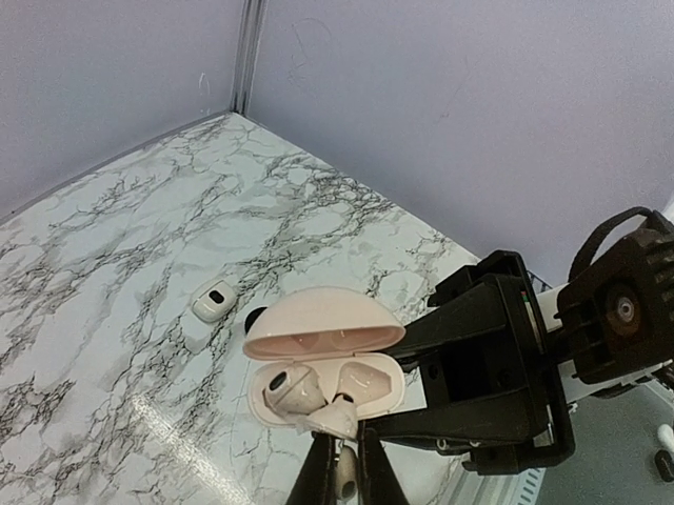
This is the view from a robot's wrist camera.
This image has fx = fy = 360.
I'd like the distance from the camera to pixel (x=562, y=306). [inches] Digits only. 4.1
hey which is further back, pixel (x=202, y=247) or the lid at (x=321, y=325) pixel (x=202, y=247)
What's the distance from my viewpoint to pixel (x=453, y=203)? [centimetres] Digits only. 63.1
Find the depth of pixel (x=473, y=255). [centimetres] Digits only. 59.8
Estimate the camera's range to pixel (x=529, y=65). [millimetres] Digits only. 430
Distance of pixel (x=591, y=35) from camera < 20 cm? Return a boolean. false
